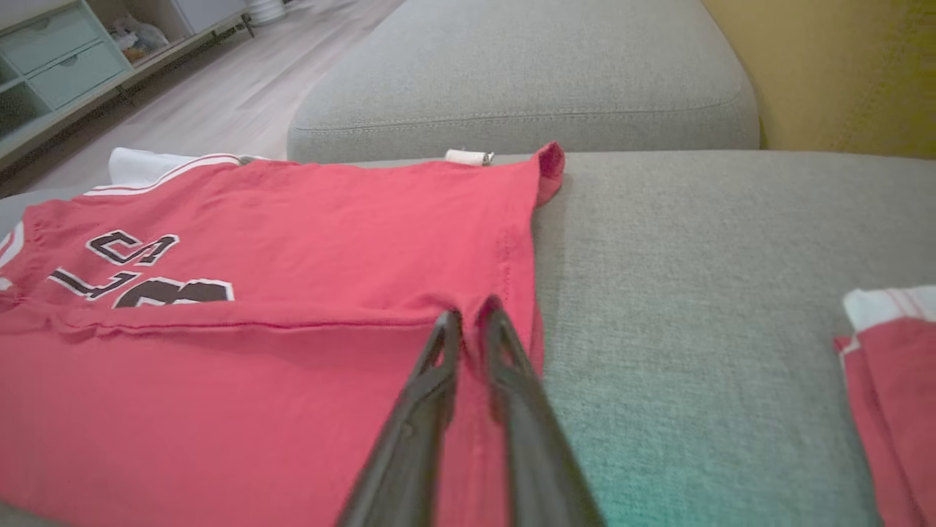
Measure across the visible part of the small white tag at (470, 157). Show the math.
Real span ~ 3.2 cm
Edges: (445, 156), (492, 159)
Span in pixels = sqrt((492 - 445)**2 + (159 - 156)**2) = 47 px
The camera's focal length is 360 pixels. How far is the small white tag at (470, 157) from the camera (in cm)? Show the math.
Distance from the camera = focal length * real span / span in pixels = 360 * 3.2 / 47 = 24.5 cm
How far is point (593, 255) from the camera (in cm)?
16.7
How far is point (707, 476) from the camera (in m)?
0.103
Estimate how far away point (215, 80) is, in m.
1.830
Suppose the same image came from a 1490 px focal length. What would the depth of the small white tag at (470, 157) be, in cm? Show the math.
Distance from the camera = focal length * real span / span in pixels = 1490 * 3.2 / 47 = 101.4 cm
